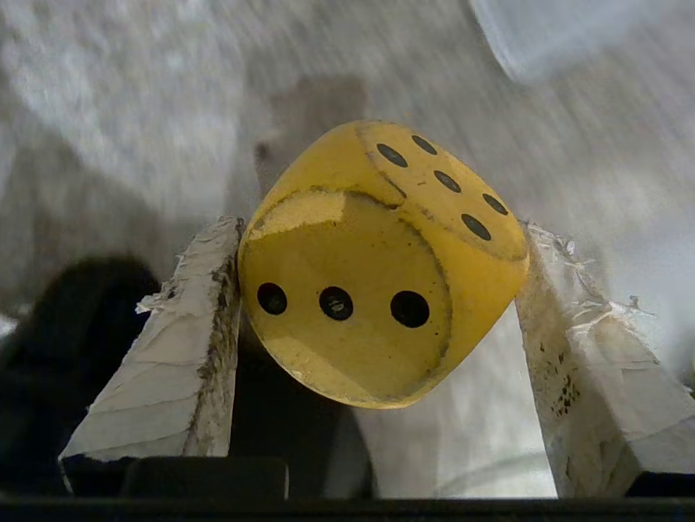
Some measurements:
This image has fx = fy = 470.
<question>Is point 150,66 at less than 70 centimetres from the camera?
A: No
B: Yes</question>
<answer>B</answer>
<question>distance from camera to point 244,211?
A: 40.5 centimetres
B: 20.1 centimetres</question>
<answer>A</answer>
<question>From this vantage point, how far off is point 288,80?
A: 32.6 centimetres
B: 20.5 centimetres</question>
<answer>A</answer>
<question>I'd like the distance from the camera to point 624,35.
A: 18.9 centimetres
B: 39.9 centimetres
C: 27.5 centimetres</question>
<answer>C</answer>
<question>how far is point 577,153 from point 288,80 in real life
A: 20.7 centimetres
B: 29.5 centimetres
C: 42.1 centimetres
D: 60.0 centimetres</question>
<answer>A</answer>
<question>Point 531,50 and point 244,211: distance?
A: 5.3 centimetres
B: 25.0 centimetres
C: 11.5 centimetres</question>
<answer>B</answer>
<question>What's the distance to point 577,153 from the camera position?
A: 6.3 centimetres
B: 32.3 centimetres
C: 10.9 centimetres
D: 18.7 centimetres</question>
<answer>B</answer>
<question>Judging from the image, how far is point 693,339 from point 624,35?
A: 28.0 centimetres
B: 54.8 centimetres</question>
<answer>A</answer>
